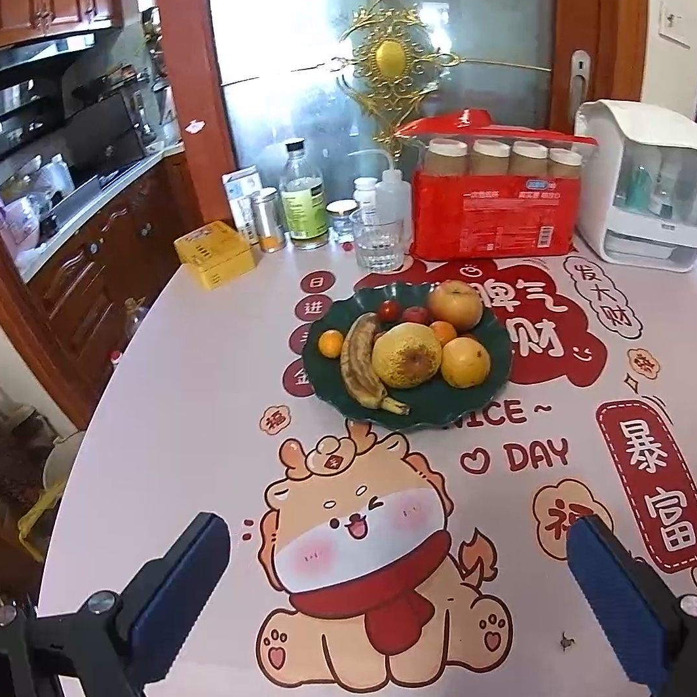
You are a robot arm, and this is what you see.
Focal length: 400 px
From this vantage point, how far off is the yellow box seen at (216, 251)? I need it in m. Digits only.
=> 0.603
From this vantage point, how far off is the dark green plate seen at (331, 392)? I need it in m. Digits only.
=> 0.422
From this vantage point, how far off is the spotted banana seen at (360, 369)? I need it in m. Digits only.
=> 0.418
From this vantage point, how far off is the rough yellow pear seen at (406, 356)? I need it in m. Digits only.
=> 0.394
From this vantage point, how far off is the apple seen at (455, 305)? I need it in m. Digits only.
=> 0.456
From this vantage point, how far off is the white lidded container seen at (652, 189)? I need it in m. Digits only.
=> 0.511
